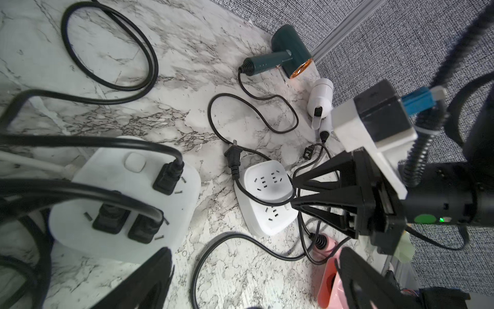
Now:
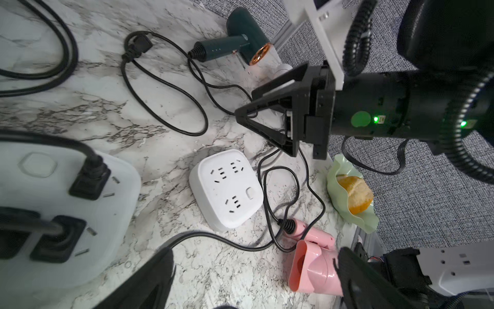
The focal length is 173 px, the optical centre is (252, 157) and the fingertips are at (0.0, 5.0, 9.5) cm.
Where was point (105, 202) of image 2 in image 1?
[175, 197]
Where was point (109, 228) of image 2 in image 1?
[177, 220]
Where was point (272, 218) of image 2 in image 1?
[304, 231]
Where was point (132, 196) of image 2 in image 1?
[194, 195]
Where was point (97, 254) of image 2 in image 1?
[168, 241]
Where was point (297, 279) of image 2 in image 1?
[326, 297]
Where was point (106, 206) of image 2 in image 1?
[176, 201]
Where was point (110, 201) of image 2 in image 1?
[179, 198]
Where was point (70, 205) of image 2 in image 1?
[152, 197]
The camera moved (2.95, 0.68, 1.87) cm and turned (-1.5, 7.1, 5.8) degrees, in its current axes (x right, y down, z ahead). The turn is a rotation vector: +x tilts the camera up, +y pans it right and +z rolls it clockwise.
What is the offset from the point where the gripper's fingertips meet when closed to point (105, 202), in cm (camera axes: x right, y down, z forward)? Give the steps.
Match in image 1: (175, 197)
Lens distortion: small
With the camera's turn undone = (175, 197) rotated by (1.5, -7.1, -5.8) degrees = (153, 204)
Disparity in x = 153 - 105 = 48 px
Pixels from centre = 153 - 252 = -99 px
Depth = (focal length · move right - pixels from centre · move ahead) / disparity = (173 · 2.95 - (-99) · 1.87) / 48 = (510.35 - (-185.13)) / 48 = 695.48 / 48 = 14.5 cm
Right of the camera ≈ -12.4 cm
Down from the camera ≈ 3.5 cm
From the fingertips = (right, down, depth) - fingertips = (-12.4, 3.5, 14.5) - (0.0, 5.0, 9.5) = (-12.4, -1.5, 5.0) cm
If I closed now, would that point be between the fingertips? no
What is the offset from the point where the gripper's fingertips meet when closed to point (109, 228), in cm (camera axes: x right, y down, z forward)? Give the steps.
Match in image 1: (177, 220)
Lens distortion: small
With the camera's turn undone = (177, 220) rotated by (1.5, -7.1, -5.8) degrees = (158, 227)
Disparity in x = 158 - 109 = 49 px
Pixels from centre = 158 - 252 = -94 px
Depth = (focal length · move right - pixels from centre · move ahead) / disparity = (173 · 2.95 - (-94) · 1.87) / 49 = (510.35 - (-175.78)) / 49 = 686.13 / 49 = 14.0 cm
Right of the camera ≈ -11.6 cm
Down from the camera ≈ 5.4 cm
From the fingertips = (right, down, depth) - fingertips = (-11.6, 5.4, 14.0) - (0.0, 5.0, 9.5) = (-11.6, 0.4, 4.5) cm
If I closed now, would that point be between the fingertips? no
